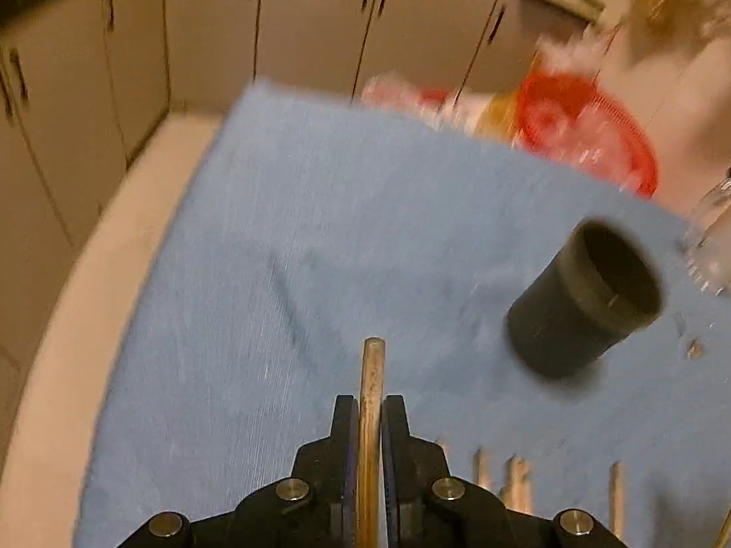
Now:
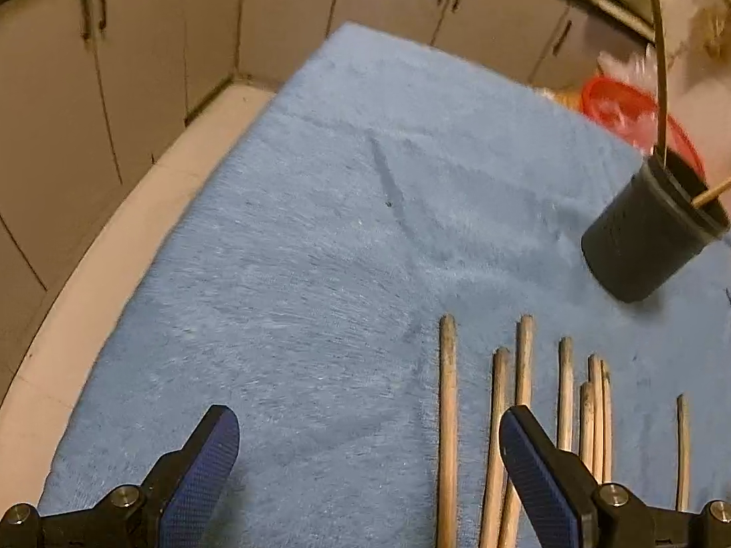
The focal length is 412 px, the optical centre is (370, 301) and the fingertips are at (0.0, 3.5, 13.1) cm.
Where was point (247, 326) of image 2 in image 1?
[182, 500]
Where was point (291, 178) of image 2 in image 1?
[196, 332]
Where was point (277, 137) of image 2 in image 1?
[179, 280]
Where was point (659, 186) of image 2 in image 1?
[581, 288]
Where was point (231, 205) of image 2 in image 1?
[145, 376]
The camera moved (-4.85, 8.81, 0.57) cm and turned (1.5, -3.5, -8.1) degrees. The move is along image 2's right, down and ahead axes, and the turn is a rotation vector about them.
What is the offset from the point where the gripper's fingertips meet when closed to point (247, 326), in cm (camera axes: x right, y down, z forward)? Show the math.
Match in image 1: (182, 500)
Lens distortion: too large to triangulate
Depth by eye ≈ 18.9 cm
Right of the camera ≈ -5.8 cm
Down from the camera ≈ 1.2 cm
From the fingertips = (right, down, depth) − fingertips = (-5.8, 1.2, 18.9) − (0.0, 3.5, 13.1) = (-5.8, -2.3, 5.8) cm
If I closed now, would that point be between the fingertips? no
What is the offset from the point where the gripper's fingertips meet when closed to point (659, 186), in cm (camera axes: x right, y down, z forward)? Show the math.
Match in image 1: (581, 288)
Lens distortion: too large to triangulate
Depth by eye ≈ 21.0 cm
Right of the camera ≈ 18.7 cm
Down from the camera ≈ -7.4 cm
From the fingertips = (right, down, depth) − fingertips = (18.7, -7.4, 21.0) − (0.0, 3.5, 13.1) = (18.7, -10.9, 7.9) cm
If I closed now, would that point be between the fingertips? no
